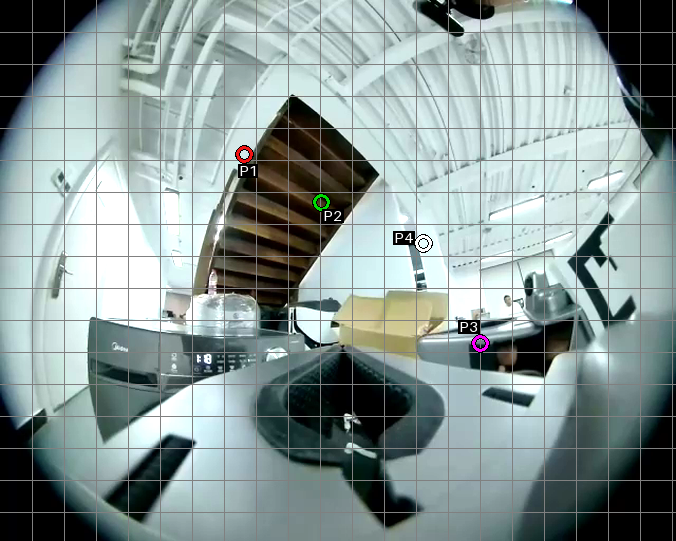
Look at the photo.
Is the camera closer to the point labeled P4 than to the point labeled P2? no
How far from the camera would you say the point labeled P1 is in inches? about 47.7 inches
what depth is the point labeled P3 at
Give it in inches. about 3.1 inches
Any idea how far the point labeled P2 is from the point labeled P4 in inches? about 61.8 inches
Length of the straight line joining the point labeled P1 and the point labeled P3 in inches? about 74.7 inches
